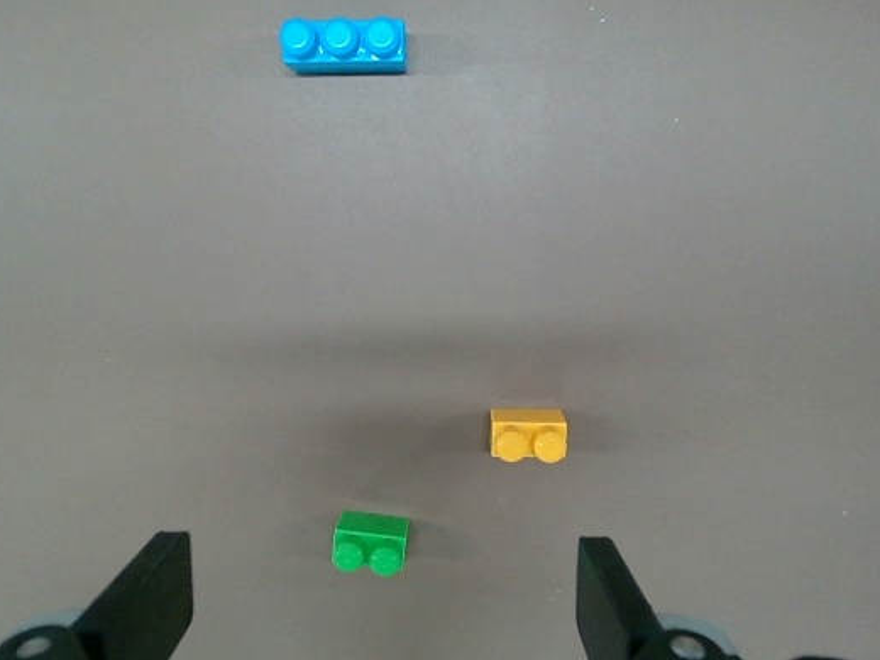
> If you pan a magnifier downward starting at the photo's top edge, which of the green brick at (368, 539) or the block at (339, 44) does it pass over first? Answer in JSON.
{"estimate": "the block"}
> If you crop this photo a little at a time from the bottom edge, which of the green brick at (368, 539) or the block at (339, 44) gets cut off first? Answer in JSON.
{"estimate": "the green brick"}
